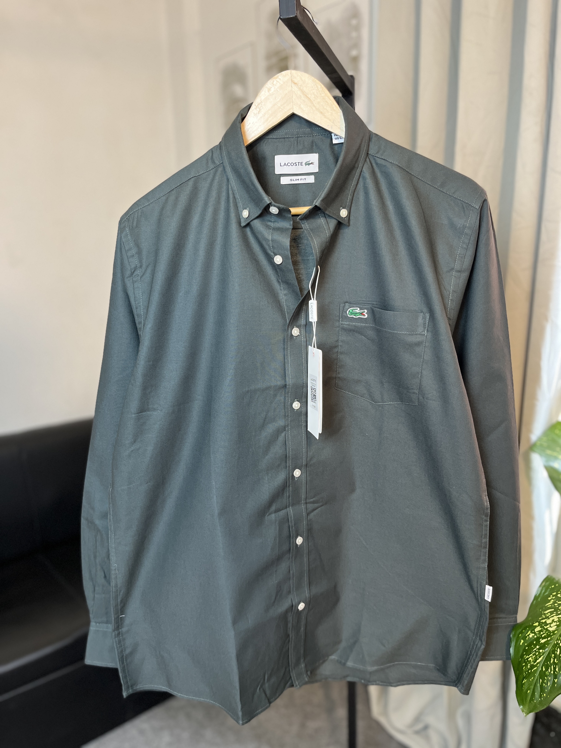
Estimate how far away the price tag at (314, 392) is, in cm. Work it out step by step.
Endpoints: (315, 347), (314, 436)
Actual size ~ 11.6 cm
Apparent size = sqrt((315 - 314)**2 + (436 - 347)**2) = 89 px
Focal length ~ 560 px
Depth = focal length * actual size / apparent size = 560 * 11.6 / 89 = 73.0 cm
